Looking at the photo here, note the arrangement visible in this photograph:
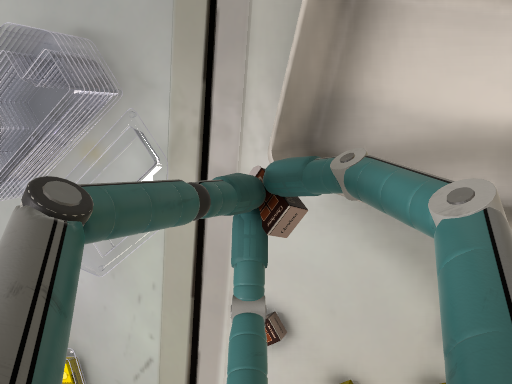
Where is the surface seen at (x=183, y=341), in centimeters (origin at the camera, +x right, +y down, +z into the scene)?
(-5.5, 11.4, 32.0)

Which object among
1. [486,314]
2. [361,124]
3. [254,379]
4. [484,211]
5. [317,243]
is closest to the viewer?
[486,314]

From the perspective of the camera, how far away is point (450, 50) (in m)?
0.212

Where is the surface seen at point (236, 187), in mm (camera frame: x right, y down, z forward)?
(-7, -2, 153)

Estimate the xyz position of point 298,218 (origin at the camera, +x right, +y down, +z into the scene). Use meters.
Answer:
(0.017, 0.011, 0.172)

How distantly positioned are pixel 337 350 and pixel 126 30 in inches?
10.25

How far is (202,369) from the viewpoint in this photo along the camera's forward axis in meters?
0.316

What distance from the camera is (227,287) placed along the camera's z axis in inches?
11.60

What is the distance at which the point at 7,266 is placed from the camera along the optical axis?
7.1 centimetres

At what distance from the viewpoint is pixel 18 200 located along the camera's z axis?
0.377 meters

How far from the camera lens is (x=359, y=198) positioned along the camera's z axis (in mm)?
130

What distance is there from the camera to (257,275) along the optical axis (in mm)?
166

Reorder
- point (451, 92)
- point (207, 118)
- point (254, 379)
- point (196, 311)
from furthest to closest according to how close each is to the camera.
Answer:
1. point (196, 311)
2. point (207, 118)
3. point (451, 92)
4. point (254, 379)

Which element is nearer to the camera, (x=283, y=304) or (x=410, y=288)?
(x=410, y=288)

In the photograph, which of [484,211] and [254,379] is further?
[254,379]

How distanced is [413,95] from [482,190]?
0.146 meters

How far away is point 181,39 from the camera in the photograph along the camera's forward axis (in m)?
0.279

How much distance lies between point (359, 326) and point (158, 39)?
230mm

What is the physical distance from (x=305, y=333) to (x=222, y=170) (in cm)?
12.0

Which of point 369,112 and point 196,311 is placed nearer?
point 369,112

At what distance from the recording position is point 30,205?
88 mm

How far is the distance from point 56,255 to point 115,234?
0.096 ft
